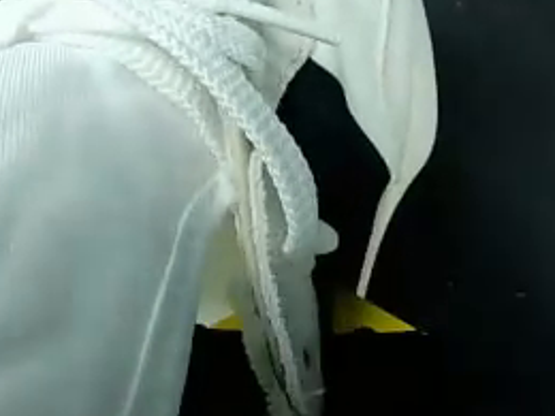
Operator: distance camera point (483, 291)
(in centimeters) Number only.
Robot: 18.9
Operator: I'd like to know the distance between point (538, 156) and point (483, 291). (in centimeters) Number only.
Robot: 6.7
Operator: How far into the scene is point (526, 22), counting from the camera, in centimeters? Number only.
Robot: 18.0
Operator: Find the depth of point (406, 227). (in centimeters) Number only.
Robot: 19.7
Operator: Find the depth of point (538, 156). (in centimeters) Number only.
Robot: 18.1
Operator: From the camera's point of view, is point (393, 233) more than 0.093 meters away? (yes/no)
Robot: yes
